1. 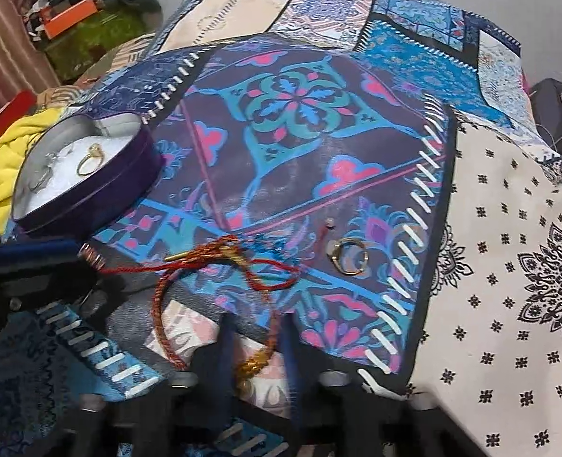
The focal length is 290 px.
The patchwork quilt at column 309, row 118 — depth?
The patchwork quilt at column 309, row 118 sits 173 mm from the camera.
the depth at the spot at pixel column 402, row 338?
From the lens, the spot at pixel column 402, row 338 is about 117 mm away.
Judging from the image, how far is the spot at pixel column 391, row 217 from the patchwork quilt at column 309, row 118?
The estimated distance from the patchwork quilt at column 309, row 118 to the spot at pixel column 391, row 217 is 78 mm.
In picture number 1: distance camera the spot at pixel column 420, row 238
From the lens, the spot at pixel column 420, row 238 is about 144 mm away.
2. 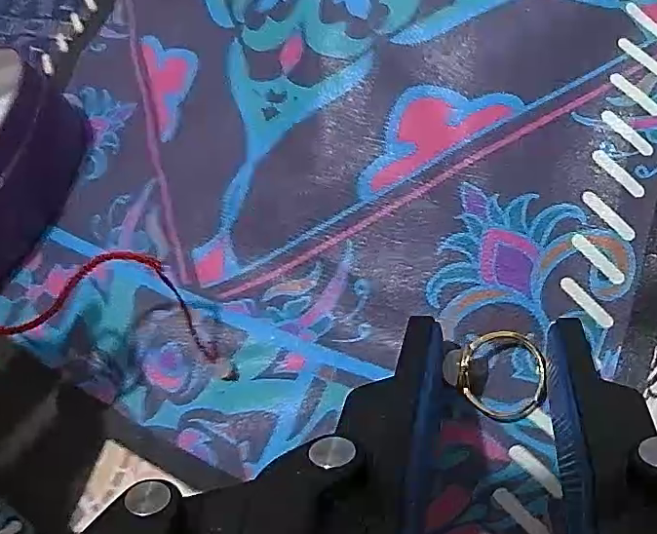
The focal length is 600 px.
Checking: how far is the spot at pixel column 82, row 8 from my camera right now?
Seen from the camera, the spot at pixel column 82, row 8 lies at a depth of 211 mm.
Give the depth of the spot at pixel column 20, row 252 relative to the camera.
The spot at pixel column 20, row 252 is at a depth of 171 mm.
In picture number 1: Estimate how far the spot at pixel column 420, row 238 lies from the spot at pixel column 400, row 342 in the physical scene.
Going straight from the spot at pixel column 400, row 342 to the spot at pixel column 420, row 238 covers 57 mm.
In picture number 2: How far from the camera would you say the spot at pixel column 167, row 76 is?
In camera coordinates, the spot at pixel column 167, row 76 has a depth of 178 mm.
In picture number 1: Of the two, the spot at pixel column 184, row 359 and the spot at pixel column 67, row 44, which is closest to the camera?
Checking the spot at pixel column 184, row 359 against the spot at pixel column 67, row 44, the one with less depth is the spot at pixel column 184, row 359.
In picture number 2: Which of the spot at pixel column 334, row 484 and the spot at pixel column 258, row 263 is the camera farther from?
Of the pair the spot at pixel column 334, row 484 and the spot at pixel column 258, row 263, the one farther out is the spot at pixel column 258, row 263.
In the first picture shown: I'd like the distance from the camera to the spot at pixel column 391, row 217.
In camera coordinates, the spot at pixel column 391, row 217 has a depth of 149 mm.
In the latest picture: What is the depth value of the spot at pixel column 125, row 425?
The spot at pixel column 125, row 425 is at a depth of 142 mm.
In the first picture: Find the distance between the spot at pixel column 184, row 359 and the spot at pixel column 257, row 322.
Going straight from the spot at pixel column 184, row 359 to the spot at pixel column 257, row 322 covers 35 mm.
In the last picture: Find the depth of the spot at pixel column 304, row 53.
The camera's distance to the spot at pixel column 304, row 53 comes out to 155 mm.
